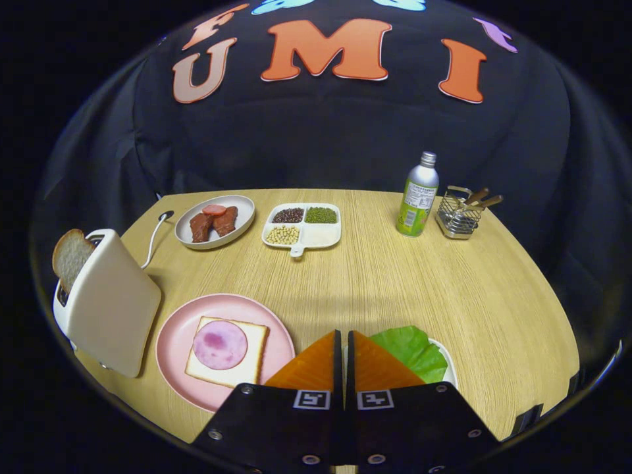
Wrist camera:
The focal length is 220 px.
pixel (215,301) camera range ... 280 millimetres
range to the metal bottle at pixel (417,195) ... 368 millimetres
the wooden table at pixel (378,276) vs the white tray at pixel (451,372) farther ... the wooden table
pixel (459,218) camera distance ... 390 millimetres
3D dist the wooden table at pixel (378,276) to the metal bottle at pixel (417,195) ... 188 millimetres
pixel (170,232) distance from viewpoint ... 467 millimetres
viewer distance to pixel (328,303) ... 309 millimetres
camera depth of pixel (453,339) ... 230 millimetres
